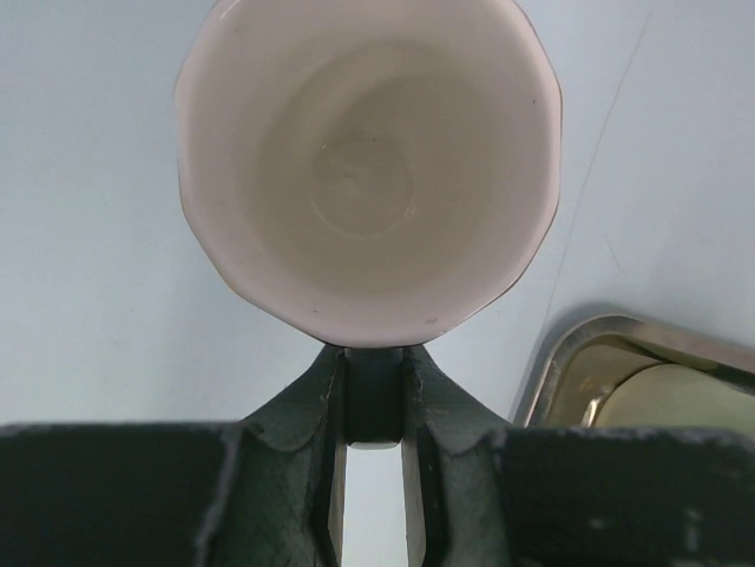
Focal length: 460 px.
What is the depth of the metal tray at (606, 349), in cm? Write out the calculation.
Physical span ≈ 11.7 cm
Opposite edges: (530, 384), (728, 345)
Span in the image = sqrt((728 - 530)^2 + (384 - 345)^2) = 202 px
Depth = focal length * physical span / span in the image = 460 * 11.7 / 202 = 26.6 cm
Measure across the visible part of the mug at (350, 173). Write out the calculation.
Physical span ≈ 7.8 cm
Opposite edges: (179, 173), (558, 173)
Span in the image = 558 - 179 = 379 px
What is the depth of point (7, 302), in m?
0.214
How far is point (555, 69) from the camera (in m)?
0.227
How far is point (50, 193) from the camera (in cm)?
20.8
